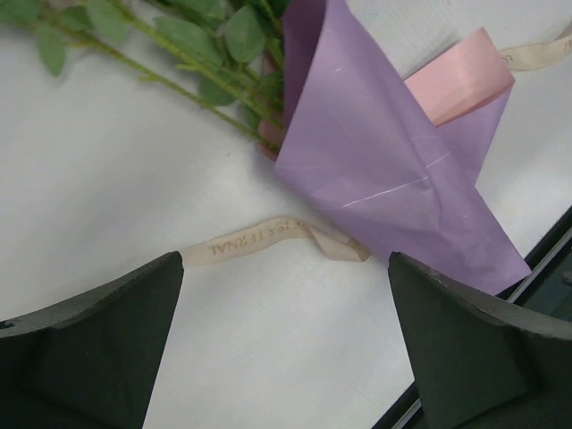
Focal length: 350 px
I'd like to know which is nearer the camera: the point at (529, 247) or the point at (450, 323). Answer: the point at (450, 323)
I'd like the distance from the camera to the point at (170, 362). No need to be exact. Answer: 0.32 metres
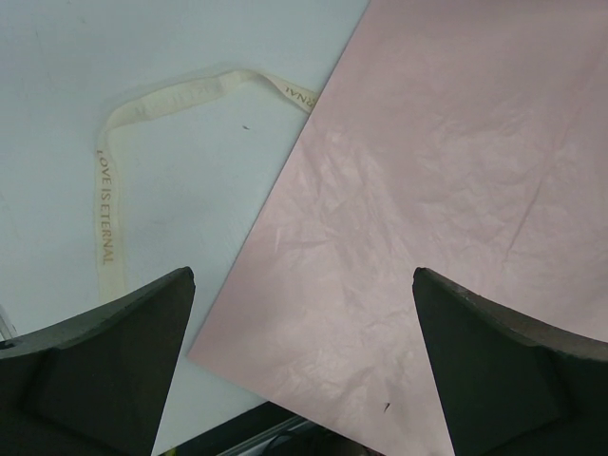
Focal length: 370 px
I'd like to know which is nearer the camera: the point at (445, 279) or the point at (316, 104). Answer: the point at (445, 279)
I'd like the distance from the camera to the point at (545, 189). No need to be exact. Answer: 0.42 metres
